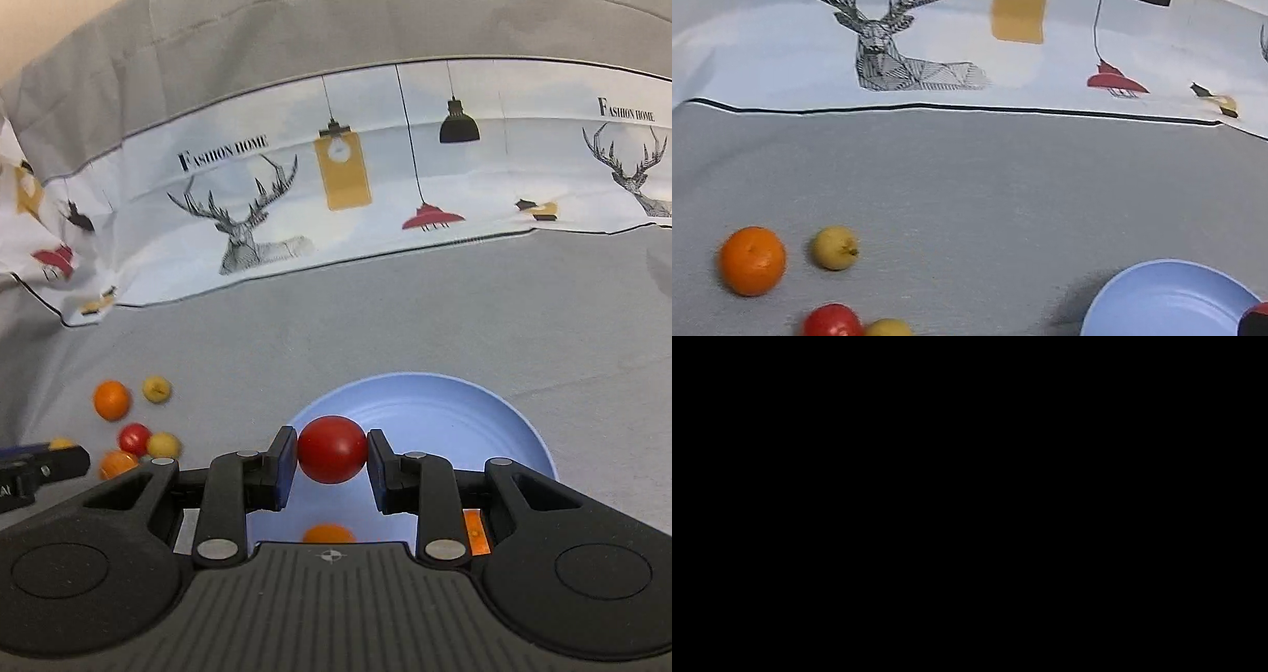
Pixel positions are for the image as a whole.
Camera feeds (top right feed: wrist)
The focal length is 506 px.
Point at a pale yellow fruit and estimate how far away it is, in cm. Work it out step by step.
Location: (835, 248)
Edges: (809, 248), (858, 248)
Span in the image = 858 - 809 = 49 px
Actual span ≈ 3.0 cm
Depth = focal length · actual span / span in the image = 506 · 3.0 / 49 = 31.0 cm
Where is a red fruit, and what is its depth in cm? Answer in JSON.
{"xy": [831, 327], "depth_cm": 25.5}
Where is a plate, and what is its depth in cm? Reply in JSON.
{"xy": [1158, 325], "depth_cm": 30.8}
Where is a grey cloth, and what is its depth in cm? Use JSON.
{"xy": [989, 196], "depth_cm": 36.7}
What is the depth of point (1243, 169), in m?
0.444
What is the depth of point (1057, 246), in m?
0.346
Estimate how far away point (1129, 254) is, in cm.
35.1
